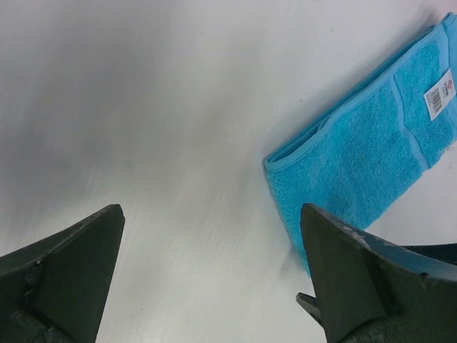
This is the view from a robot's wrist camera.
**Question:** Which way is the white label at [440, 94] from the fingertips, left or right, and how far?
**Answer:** Probably 22.8 centimetres right.

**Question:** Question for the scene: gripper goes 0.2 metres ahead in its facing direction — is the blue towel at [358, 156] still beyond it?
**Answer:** no

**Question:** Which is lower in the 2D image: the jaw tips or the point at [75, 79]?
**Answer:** In the 2D image, the jaw tips appear lower than the point at [75, 79].

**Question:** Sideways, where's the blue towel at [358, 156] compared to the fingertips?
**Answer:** 12.7 centimetres right or so.

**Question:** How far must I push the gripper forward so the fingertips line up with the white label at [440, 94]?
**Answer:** 17.2 centimetres or so.

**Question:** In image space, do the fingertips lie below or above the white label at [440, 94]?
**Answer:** The fingertips appear below the white label at [440, 94] in the picture.

